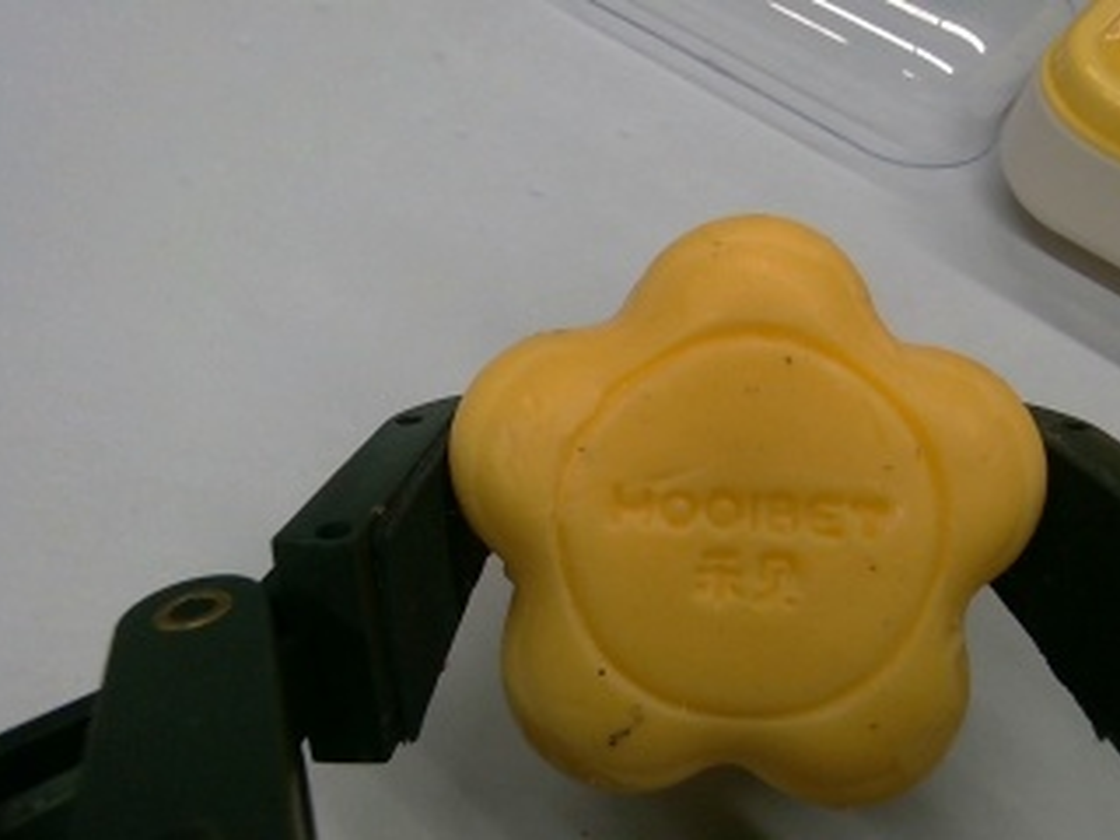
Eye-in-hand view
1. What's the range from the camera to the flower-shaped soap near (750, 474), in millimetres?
66 millimetres
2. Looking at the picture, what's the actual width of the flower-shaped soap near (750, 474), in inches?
2.2 inches
